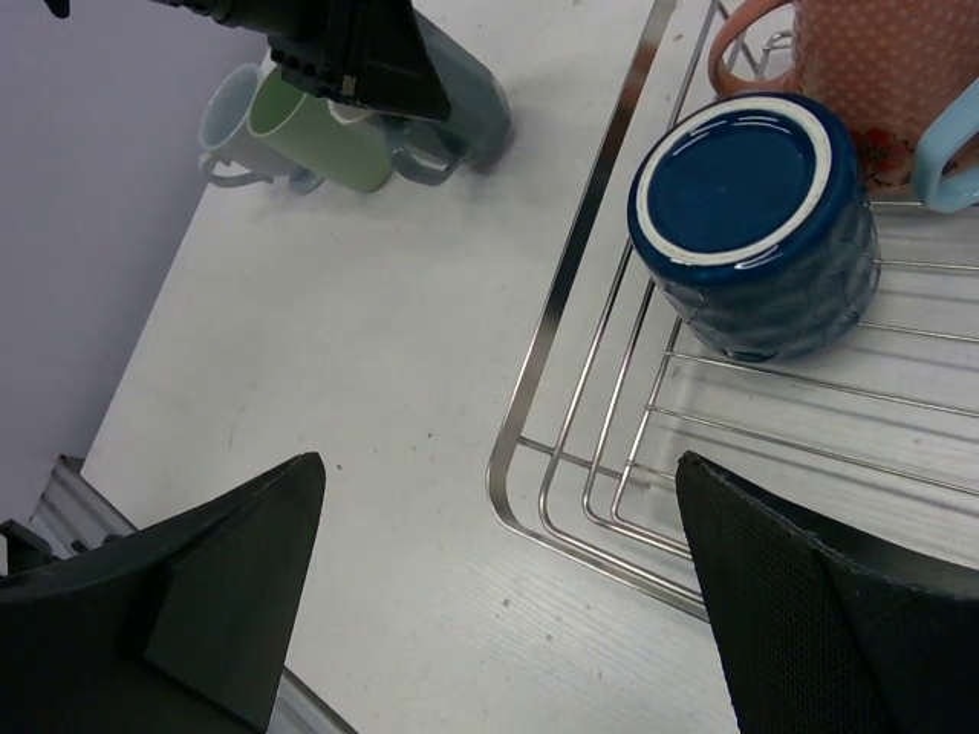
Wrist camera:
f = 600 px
Operator: If a cloth were dragged sideways across the view toward the right, which would be the final one it met, the dark blue cup or the light blue mug located at (953, 191)?
Robot: the light blue mug
Operator: Looking from the camera, should the label 'the light blue mug located at (953, 191) is on the right of the green mug located at (291, 121)' be rejected?
Robot: no
Operator: If the picture were mirrored horizontally, on which side of the green mug located at (291, 121) would the dark blue cup show up, left or right?
Robot: left
Operator: If the image is revealed gradually from the bottom up, which of the dark blue cup or the salmon-pink mug located at (884, 61) appears first?
Robot: the dark blue cup
Operator: Moving at the same steady speed straight from the camera, which could the gripper reach first, the salmon-pink mug located at (884, 61) or the green mug located at (291, 121)?
Robot: the salmon-pink mug
